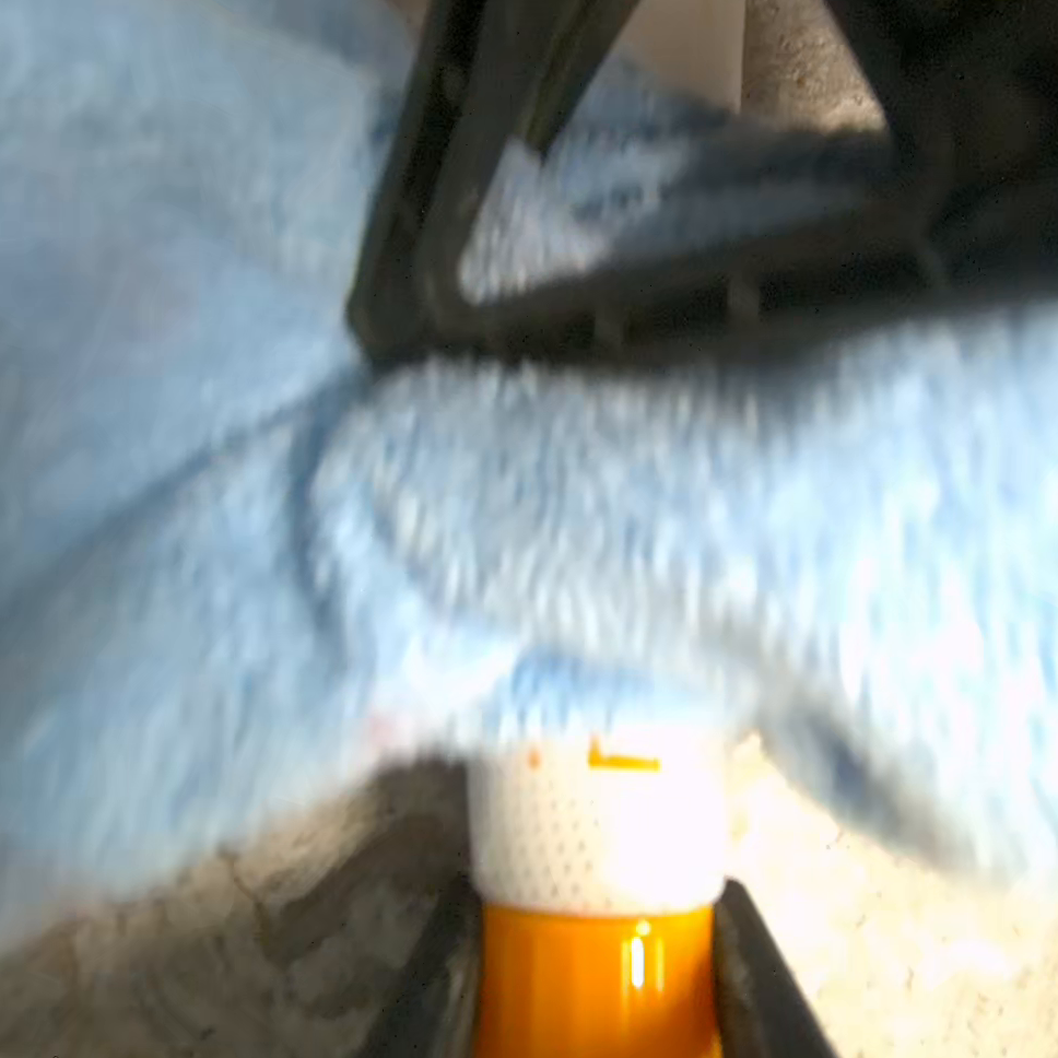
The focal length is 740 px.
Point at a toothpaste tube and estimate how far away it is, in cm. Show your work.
Pixel: (599, 830)
Endpoints: (483, 945), (710, 941)
Apparent size = sqrt((710 - 483)**2 + (945 - 941)**2) = 227 px
True size ~ 2.6 cm
Distance = focal length * true size / apparent size = 740 * 2.6 / 227 = 8.5 cm
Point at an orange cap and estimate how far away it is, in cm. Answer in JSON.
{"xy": [599, 1021], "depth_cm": 7.7}
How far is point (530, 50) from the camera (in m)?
0.068
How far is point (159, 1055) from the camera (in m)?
0.091
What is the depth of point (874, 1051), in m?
0.112
